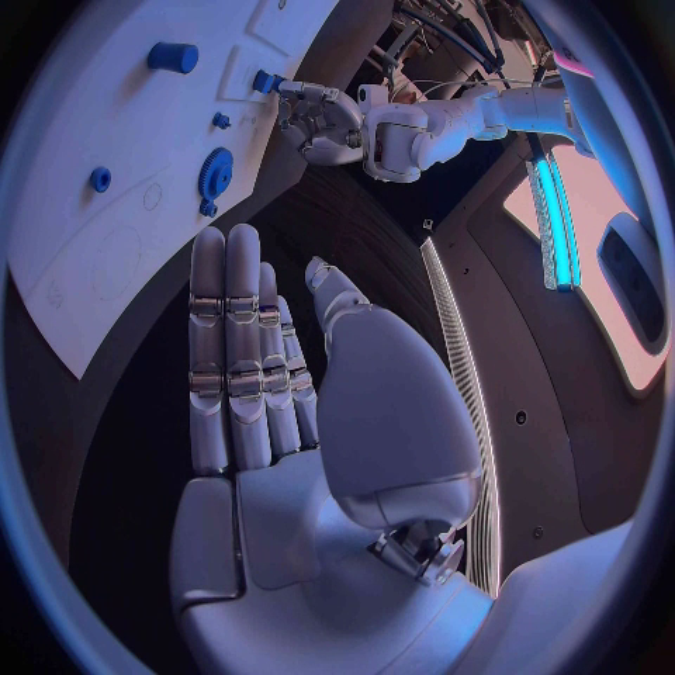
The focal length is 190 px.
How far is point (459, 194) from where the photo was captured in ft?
7.080

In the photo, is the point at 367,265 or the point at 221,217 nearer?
the point at 221,217

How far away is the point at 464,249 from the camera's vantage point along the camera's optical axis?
5.998 ft

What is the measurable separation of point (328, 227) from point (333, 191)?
25.56 inches

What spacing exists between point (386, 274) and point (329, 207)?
2.131ft

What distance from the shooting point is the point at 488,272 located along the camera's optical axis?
144.1 cm

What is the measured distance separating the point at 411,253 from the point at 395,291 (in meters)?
1.090

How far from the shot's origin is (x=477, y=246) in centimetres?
166.4

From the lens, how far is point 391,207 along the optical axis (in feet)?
8.231

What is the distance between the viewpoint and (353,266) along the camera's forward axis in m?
1.228

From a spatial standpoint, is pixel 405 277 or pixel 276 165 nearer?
pixel 276 165

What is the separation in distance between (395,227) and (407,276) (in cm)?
98.9

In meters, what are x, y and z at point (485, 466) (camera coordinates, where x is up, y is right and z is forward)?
(-0.662, 0.984, 0.869)

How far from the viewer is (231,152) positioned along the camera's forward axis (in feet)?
0.611

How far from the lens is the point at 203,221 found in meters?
0.230

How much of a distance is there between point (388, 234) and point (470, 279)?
0.990 metres

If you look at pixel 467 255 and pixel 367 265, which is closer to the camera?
pixel 367 265

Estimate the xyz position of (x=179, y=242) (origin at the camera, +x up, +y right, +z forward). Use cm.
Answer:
(10.4, -20.9, 19.8)

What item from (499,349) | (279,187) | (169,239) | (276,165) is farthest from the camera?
(499,349)

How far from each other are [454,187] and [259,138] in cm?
308.0

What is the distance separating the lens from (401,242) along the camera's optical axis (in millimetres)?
2153

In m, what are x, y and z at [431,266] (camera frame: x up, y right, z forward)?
(0.759, 1.327, 2.279)

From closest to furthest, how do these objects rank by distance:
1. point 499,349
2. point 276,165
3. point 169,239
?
1. point 169,239
2. point 276,165
3. point 499,349
